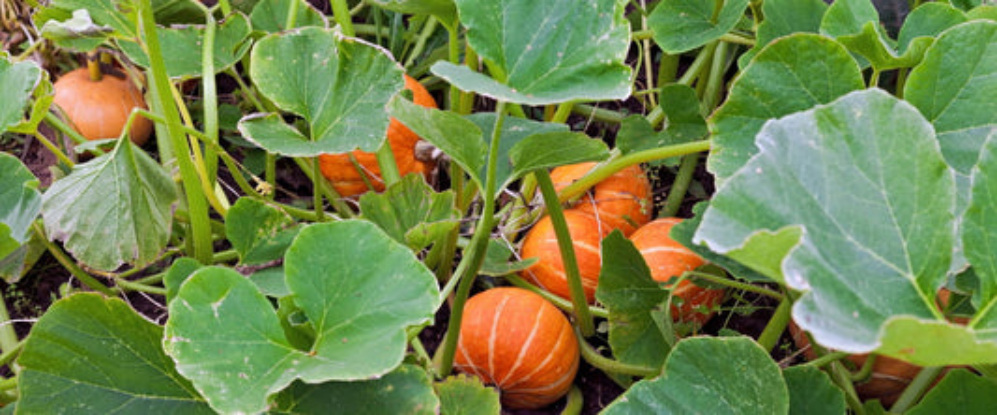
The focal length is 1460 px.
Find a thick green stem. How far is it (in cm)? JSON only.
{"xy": [474, 251], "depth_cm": 177.5}
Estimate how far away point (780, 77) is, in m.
1.632
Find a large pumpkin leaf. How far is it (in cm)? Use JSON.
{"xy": [846, 215], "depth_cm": 137.7}
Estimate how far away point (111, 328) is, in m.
1.627
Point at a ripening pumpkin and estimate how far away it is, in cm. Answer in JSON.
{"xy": [517, 346], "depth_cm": 203.9}
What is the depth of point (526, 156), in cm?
165.8
